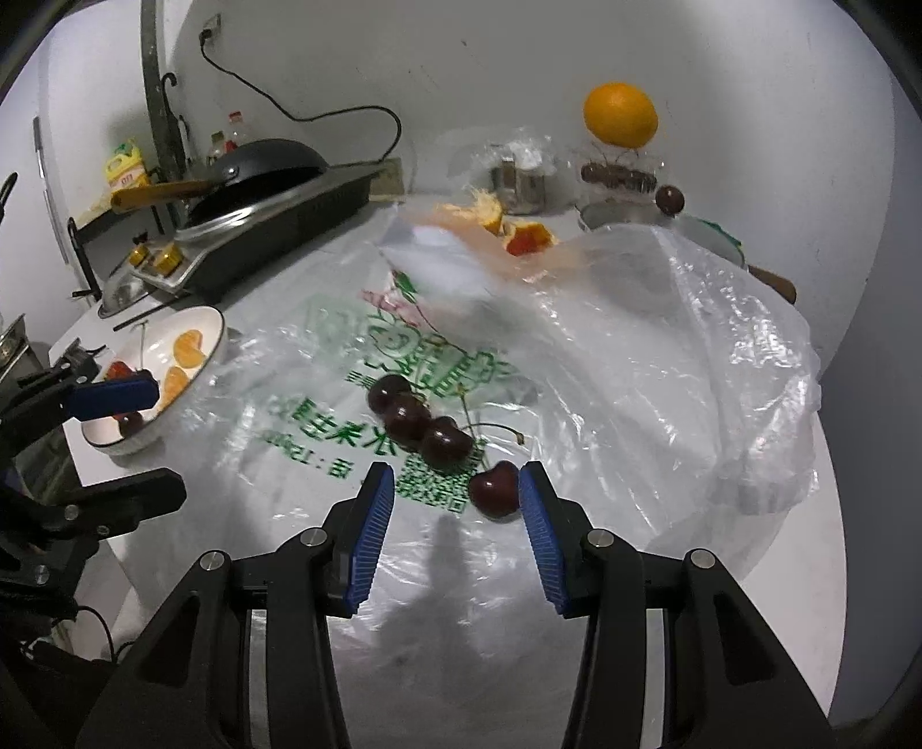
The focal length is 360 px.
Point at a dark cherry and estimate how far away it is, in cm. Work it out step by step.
Position in the image: (491, 490)
Endpoints: (486, 470), (510, 514)
Size in pixels = √((510 − 486)² + (514 − 470)²) = 50 px
Actual size ≈ 2.3 cm
Distance = focal length × actual size ÷ size in pixels = 360 × 2.3 ÷ 50 = 16.6 cm
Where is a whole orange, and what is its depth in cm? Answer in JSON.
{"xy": [619, 113], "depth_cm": 29.0}
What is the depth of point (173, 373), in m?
0.218
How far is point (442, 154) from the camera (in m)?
0.555
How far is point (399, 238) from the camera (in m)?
0.200
